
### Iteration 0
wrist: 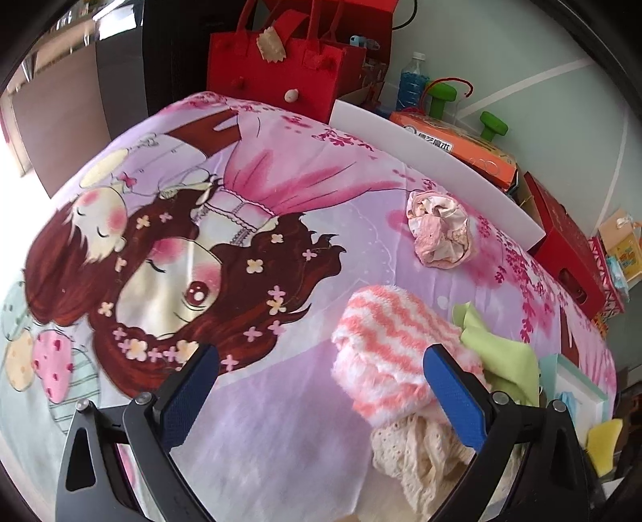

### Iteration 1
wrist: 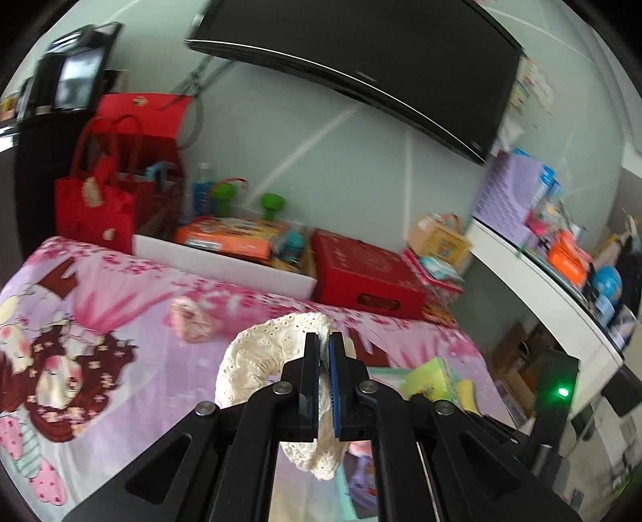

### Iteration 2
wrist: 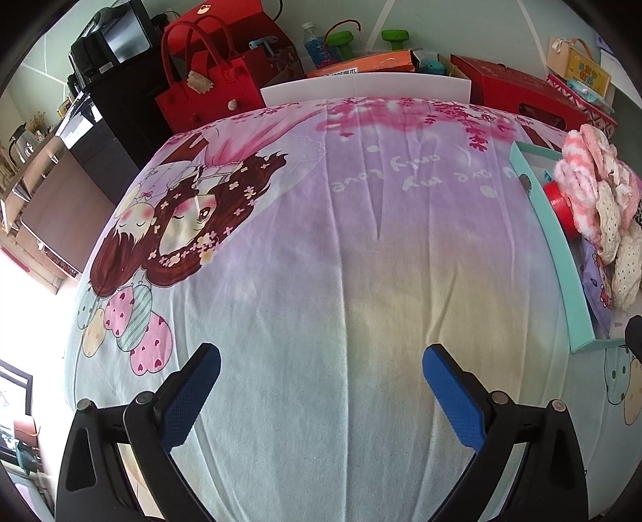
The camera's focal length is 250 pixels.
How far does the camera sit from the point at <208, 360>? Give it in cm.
9.6 centimeters
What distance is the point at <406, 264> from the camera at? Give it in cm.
17.0 centimeters
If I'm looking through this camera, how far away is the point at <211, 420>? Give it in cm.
13.9 centimeters
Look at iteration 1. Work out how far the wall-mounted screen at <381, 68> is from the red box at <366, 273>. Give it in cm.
52.9 centimeters
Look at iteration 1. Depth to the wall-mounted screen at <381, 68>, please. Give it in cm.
41.3 centimeters
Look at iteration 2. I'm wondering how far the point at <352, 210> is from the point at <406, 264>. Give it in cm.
6.8 centimeters
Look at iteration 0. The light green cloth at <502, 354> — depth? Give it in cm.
13.8 centimeters
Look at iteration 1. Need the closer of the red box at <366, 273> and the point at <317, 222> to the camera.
The red box at <366, 273>
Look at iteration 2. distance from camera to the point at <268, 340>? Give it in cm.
16.2 centimeters
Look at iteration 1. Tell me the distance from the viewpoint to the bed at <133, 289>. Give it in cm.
33.6 centimeters
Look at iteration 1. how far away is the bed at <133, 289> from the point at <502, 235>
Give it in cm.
101.1 centimeters
